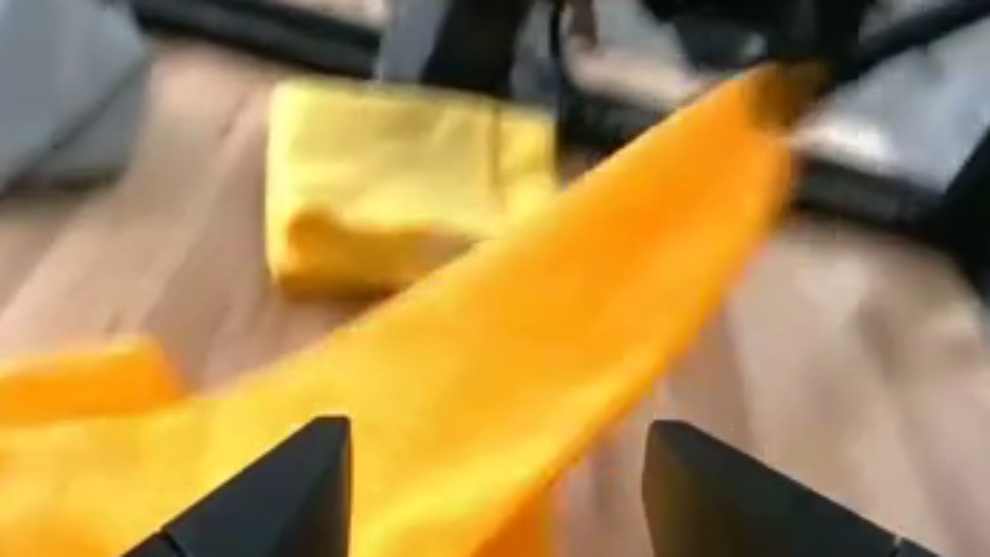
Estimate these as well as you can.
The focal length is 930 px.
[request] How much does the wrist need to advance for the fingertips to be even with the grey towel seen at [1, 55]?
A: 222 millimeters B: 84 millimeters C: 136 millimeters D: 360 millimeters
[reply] D
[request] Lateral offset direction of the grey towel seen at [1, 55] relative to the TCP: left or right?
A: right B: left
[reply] B
